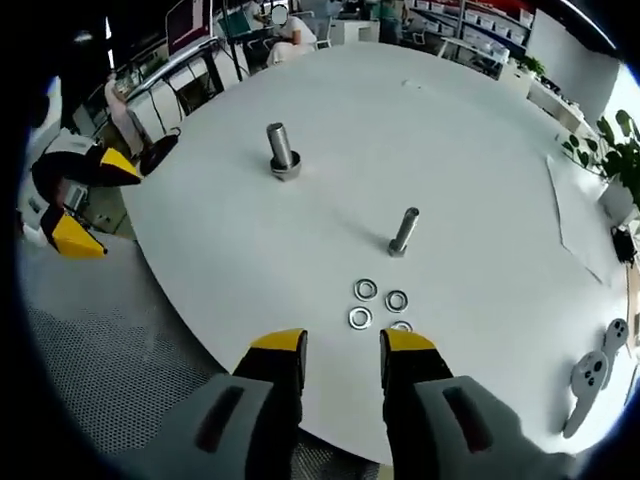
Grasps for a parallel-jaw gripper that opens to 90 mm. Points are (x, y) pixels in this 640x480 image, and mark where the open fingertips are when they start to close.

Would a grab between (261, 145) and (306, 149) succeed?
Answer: Yes

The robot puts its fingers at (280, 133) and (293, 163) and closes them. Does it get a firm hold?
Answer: Yes

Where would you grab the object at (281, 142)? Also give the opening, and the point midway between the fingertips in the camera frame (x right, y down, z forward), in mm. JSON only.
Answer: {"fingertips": [[264, 153], [298, 144]], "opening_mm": 38, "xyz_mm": [-59, -97, 210]}

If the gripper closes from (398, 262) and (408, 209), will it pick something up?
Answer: Yes

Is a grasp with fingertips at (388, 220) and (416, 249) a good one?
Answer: Yes

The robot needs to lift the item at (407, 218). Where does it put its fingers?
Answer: [[377, 227], [428, 239]]

